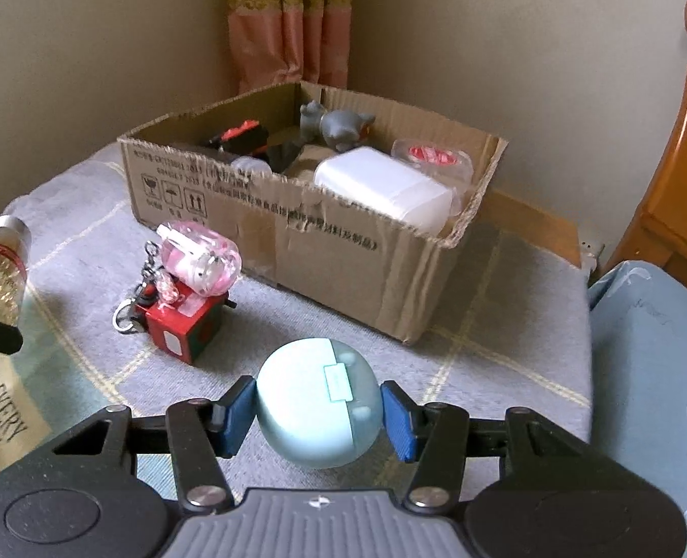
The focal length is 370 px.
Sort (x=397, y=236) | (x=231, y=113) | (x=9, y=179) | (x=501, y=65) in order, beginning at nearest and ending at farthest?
(x=397, y=236)
(x=231, y=113)
(x=9, y=179)
(x=501, y=65)

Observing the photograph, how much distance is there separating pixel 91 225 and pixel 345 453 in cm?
29.8

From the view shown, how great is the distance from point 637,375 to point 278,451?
471mm

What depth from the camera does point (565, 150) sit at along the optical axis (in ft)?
2.38

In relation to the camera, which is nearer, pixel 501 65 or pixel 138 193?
pixel 138 193

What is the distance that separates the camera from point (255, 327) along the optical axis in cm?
22.5

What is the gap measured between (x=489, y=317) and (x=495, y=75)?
72.0 centimetres

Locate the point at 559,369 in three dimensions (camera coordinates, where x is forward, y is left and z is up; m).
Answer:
(0.228, -0.151, -0.060)

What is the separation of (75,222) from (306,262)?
235 millimetres

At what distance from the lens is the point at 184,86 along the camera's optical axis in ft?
2.17

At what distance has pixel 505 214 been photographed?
373 millimetres

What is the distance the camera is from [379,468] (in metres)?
0.17

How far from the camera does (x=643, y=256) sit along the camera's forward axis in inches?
22.08

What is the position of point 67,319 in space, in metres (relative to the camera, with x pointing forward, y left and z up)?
(0.207, 0.187, -0.025)

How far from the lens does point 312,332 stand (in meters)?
0.23

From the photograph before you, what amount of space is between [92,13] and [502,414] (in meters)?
0.77

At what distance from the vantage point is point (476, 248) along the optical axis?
12.45 inches

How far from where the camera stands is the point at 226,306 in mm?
234

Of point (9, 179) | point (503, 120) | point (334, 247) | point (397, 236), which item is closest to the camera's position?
point (397, 236)

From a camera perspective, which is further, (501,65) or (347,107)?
(501,65)

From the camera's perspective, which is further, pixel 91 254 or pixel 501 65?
pixel 501 65

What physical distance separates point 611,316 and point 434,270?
542 millimetres

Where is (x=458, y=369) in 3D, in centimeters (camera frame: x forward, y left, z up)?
(22.0, -7.1, -5.4)
